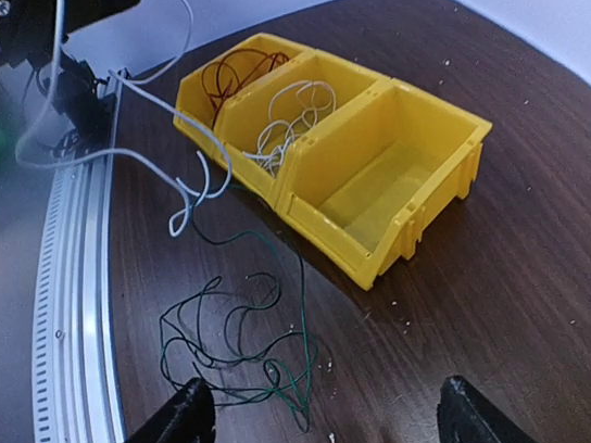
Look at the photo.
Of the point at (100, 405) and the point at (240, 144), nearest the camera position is the point at (100, 405).
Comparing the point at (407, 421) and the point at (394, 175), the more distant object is the point at (394, 175).
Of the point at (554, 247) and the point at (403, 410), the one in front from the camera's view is the point at (403, 410).
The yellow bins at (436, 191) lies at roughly 27.6cm from the camera.
